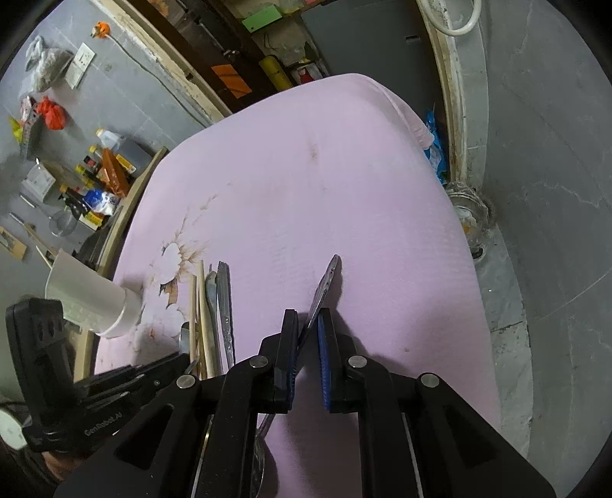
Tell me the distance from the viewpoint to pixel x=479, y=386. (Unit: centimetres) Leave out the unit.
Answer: 7.4
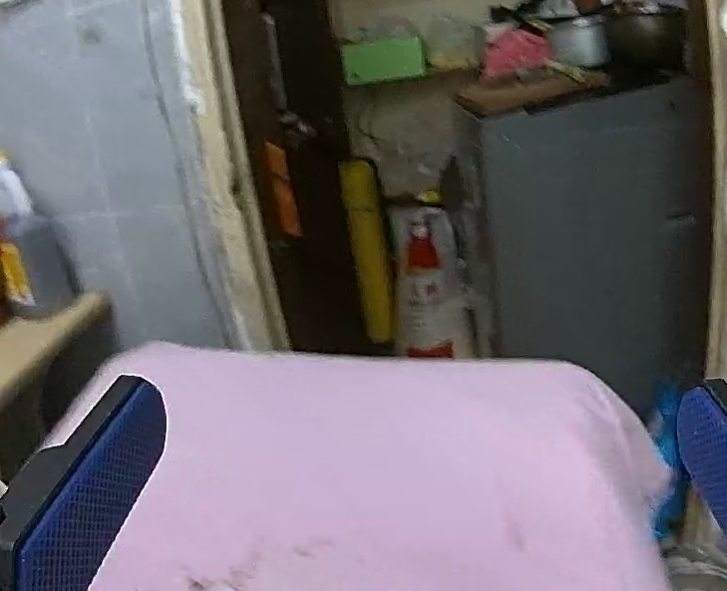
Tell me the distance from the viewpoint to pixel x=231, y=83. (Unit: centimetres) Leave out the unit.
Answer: 80.0
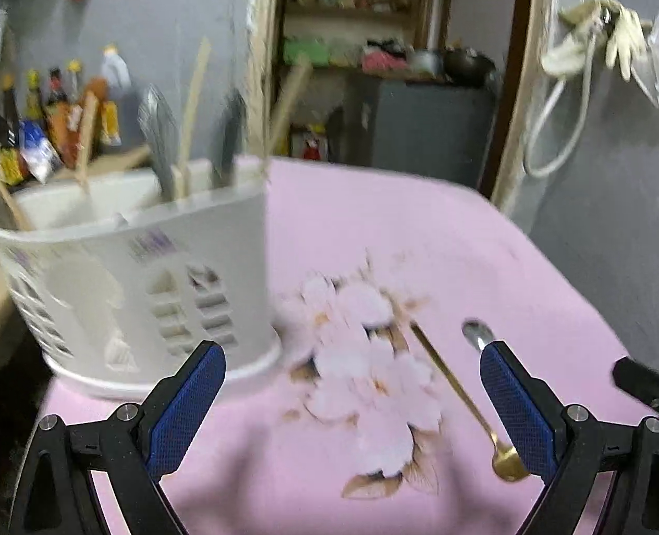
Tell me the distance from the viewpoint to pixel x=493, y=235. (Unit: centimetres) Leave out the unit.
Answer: 35.3
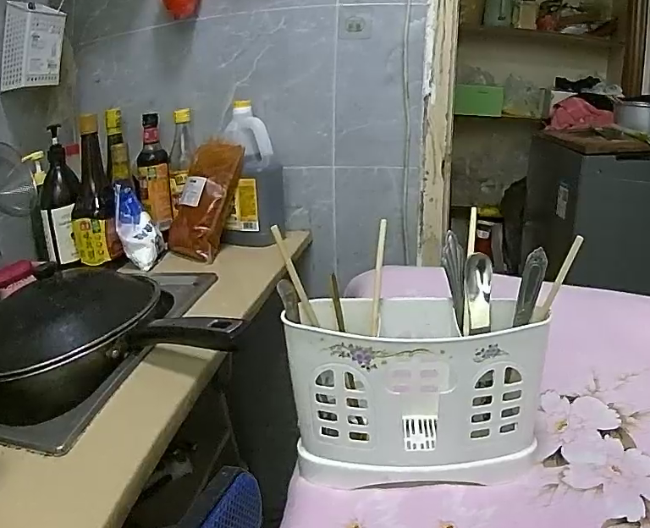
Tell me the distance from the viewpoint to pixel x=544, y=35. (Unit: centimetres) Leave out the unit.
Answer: 188.8
